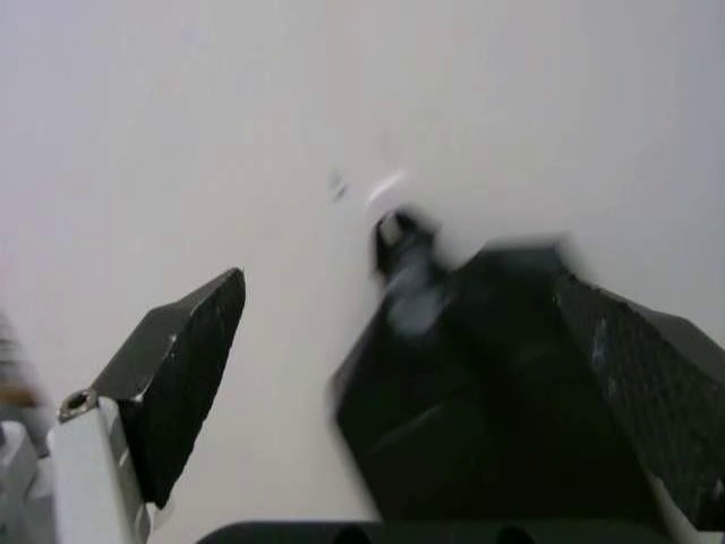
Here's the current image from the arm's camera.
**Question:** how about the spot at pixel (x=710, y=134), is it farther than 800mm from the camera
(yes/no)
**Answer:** No.

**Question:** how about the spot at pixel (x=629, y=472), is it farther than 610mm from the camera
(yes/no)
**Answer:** No.

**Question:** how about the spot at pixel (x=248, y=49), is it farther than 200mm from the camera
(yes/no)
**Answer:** Yes.

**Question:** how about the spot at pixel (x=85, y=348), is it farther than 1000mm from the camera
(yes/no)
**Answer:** No.

